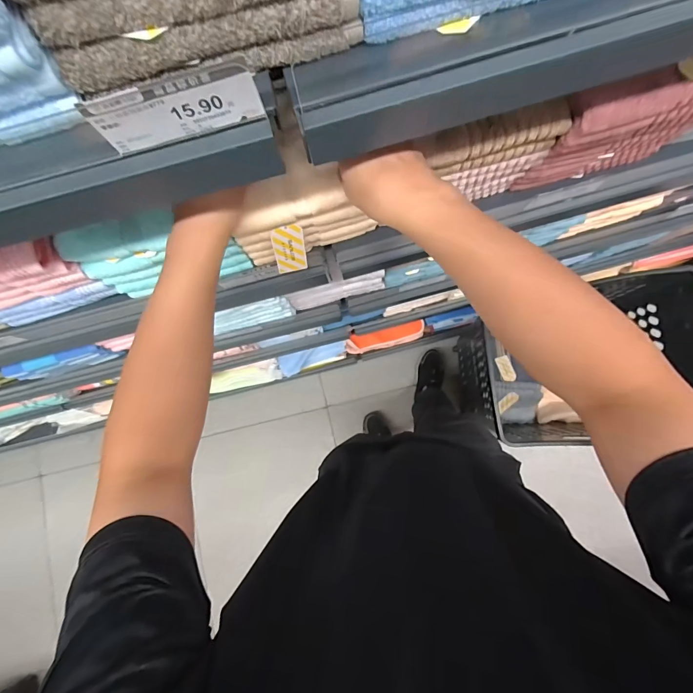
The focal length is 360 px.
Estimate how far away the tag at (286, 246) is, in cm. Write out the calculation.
Opposite edges: (284, 225), (294, 272)
Actual size ≈ 5.9 cm
Size in pixels = √((294 − 284)² + (272 − 225)²) = 48 px
Depth = focal length × actual size / size in pixels = 360 × 5.9 / 48 = 44.2 cm
